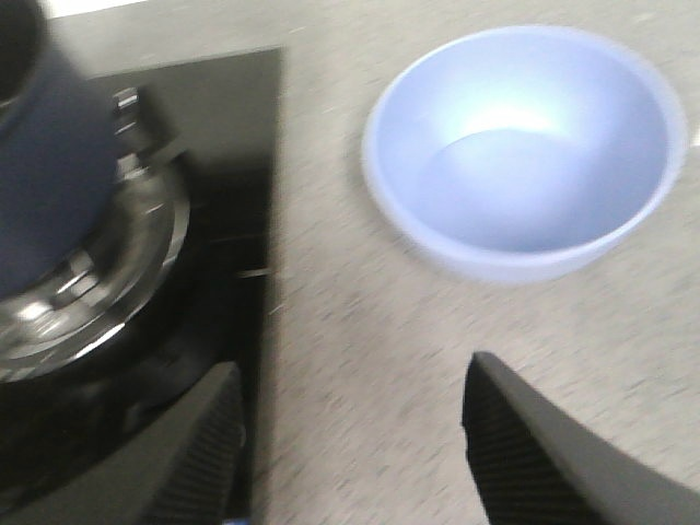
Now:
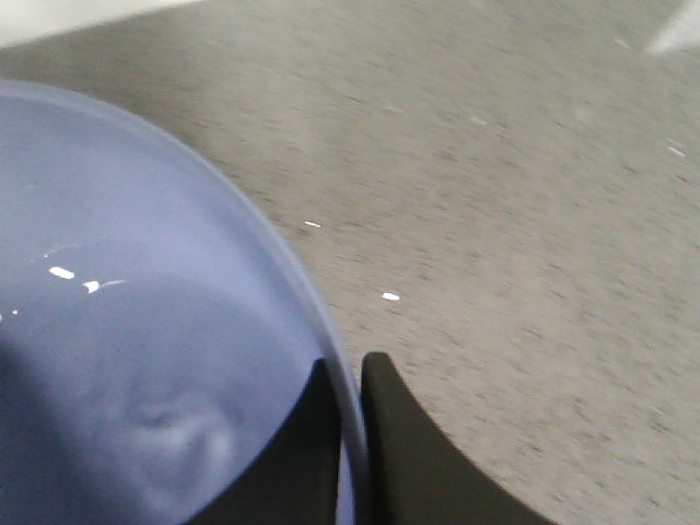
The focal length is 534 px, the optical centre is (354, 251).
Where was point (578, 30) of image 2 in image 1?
out of view
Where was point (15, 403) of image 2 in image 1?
out of view
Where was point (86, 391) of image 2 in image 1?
out of view
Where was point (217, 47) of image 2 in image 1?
out of view
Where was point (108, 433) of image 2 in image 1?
out of view
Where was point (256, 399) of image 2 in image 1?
out of view
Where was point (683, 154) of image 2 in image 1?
out of view
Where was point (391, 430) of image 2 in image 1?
on the gripper
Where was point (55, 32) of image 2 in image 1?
out of view
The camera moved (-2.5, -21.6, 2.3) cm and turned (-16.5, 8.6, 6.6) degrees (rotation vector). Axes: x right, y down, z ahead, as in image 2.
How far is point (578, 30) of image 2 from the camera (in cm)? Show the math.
In image 1: out of view, so can't triangulate
Estimated depth ≈ 34.7 cm
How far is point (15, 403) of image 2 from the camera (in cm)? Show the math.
In image 1: out of view, so can't triangulate
Estimated depth ≈ 15.4 cm
